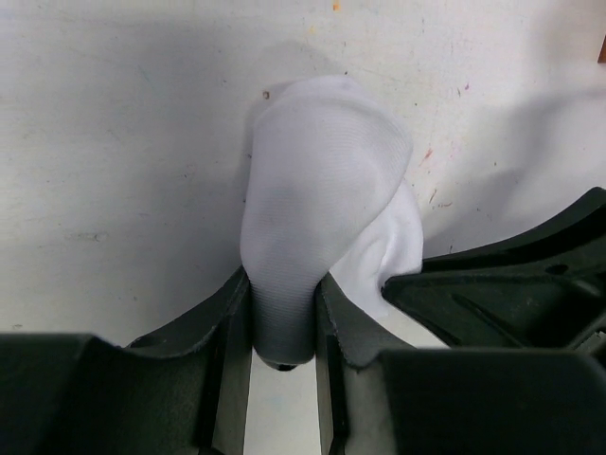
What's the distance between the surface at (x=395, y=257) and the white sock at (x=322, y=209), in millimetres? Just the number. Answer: 86
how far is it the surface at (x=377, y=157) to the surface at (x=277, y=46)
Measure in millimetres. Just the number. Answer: 54
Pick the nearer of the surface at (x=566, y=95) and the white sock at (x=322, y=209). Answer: white sock at (x=322, y=209)
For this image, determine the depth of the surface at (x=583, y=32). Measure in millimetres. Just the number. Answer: 248
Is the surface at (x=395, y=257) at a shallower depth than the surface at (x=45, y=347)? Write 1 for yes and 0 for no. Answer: 0
